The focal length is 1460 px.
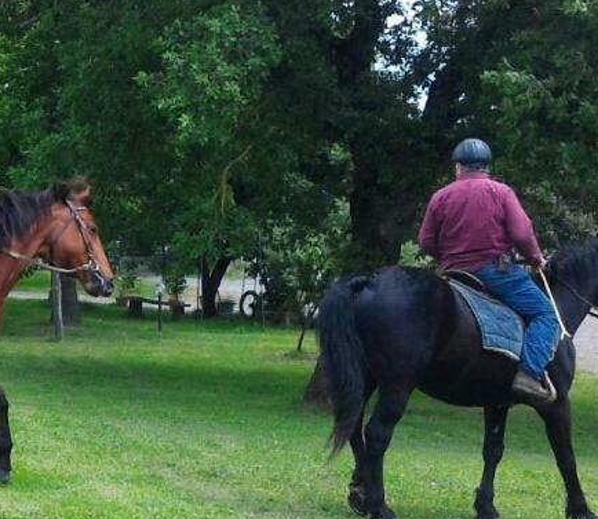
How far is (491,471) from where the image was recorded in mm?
12482

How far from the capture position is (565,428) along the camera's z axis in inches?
506

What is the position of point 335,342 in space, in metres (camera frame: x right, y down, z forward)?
(0.30, 0.68, 12.07)

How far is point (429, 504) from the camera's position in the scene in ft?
44.0

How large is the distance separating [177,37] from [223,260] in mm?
29355

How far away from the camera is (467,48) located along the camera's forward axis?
71.7 ft

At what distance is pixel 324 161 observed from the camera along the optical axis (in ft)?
79.6

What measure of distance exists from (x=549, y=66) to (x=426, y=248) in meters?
7.89

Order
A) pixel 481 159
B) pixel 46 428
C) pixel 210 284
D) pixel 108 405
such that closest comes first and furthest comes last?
pixel 481 159
pixel 46 428
pixel 108 405
pixel 210 284

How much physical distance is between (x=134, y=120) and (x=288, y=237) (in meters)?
13.2

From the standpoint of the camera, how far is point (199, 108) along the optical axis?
63.0ft

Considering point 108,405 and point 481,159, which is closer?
point 481,159

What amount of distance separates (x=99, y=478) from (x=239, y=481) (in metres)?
1.55

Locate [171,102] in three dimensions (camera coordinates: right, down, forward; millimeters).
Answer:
(-1661, -2044, 18935)

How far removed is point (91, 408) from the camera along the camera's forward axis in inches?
833

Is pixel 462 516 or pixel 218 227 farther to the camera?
pixel 218 227

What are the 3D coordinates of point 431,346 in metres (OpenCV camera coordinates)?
(1.11, 0.73, 12.30)

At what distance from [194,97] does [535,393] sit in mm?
8049

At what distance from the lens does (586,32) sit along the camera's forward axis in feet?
64.2

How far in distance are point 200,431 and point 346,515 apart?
694cm

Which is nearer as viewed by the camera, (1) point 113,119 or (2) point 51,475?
(2) point 51,475

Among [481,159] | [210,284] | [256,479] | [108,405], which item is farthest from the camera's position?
[210,284]

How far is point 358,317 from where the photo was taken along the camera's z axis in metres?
12.2
